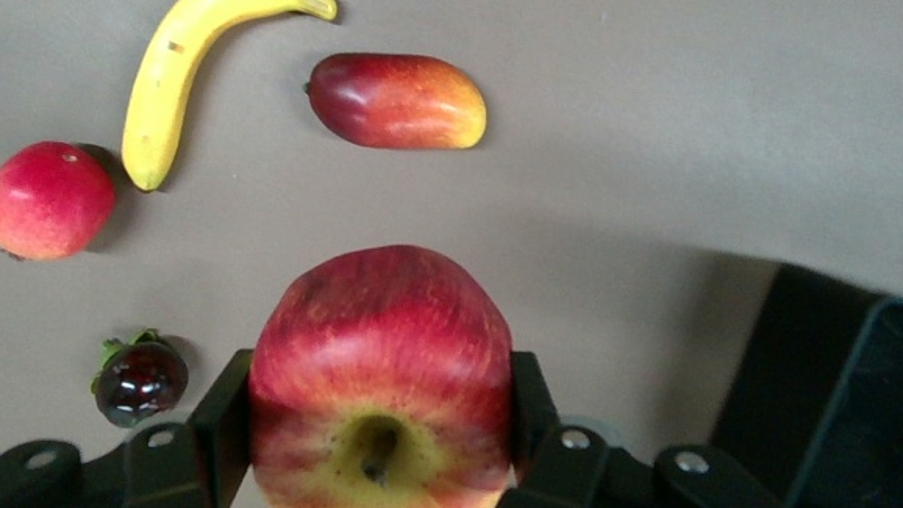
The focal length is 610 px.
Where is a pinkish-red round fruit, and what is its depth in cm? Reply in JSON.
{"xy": [47, 200], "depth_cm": 38.4}
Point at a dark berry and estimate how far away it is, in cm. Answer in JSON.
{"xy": [141, 380], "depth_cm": 42.1}
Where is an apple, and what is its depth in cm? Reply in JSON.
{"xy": [380, 389], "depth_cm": 13.3}
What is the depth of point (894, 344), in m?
0.47
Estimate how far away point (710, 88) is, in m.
0.45
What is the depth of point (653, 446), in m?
0.48
